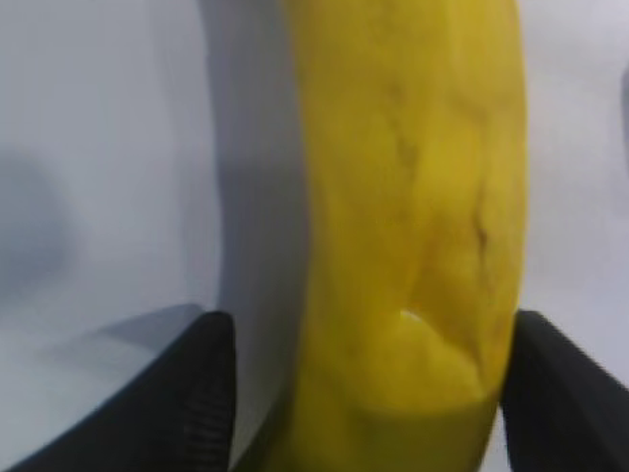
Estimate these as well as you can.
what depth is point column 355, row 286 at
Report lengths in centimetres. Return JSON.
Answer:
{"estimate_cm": 9}
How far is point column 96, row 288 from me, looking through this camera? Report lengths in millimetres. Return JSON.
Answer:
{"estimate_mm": 129}
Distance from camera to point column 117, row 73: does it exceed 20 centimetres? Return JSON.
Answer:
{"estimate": false}
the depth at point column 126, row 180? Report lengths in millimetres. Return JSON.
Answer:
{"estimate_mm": 125}
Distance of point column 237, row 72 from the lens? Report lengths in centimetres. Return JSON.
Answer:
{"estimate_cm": 12}
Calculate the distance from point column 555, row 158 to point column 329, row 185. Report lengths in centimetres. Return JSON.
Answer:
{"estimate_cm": 6}
